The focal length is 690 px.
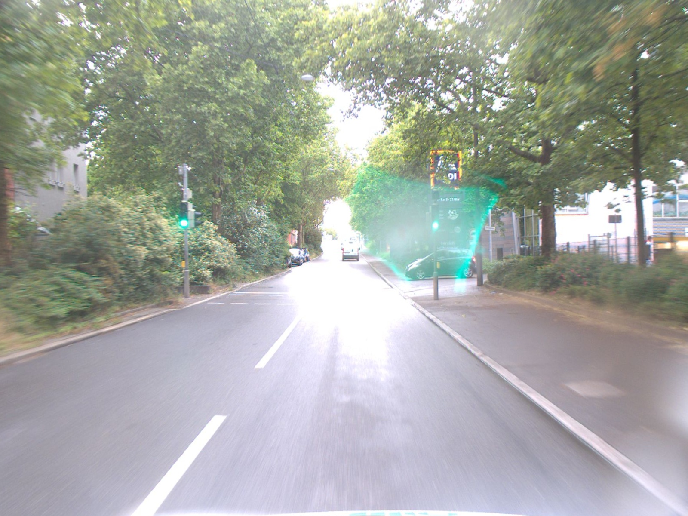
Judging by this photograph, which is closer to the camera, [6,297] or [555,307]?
[6,297]

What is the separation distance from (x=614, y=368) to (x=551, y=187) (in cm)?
1390

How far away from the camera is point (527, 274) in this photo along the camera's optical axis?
23.2 m

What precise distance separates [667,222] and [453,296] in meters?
28.7

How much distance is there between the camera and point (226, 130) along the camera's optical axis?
88.1 ft

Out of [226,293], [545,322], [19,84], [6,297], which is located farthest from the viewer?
[226,293]

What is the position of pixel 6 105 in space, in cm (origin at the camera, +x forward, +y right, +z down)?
(979, -468, -201)

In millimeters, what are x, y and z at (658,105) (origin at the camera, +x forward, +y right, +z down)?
(13680, 6287, -2901)

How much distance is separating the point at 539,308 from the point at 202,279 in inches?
515

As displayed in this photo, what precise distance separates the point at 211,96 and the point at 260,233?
11383mm

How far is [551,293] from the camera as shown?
19810 mm

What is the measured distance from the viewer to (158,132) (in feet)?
107

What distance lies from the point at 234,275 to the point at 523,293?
41.8ft

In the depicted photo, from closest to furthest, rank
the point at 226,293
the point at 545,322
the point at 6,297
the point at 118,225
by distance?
the point at 6,297, the point at 545,322, the point at 118,225, the point at 226,293

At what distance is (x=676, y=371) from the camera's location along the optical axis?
8488 mm

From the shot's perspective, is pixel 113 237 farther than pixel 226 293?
No

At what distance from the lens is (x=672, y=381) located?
7867mm

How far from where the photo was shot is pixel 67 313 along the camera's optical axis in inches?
481

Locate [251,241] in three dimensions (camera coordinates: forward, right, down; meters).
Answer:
(37.35, -4.95, -0.85)

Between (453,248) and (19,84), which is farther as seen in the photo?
(453,248)

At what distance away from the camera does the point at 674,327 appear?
11.6 meters

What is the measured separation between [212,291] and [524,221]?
26417mm

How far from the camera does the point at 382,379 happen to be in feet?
28.6
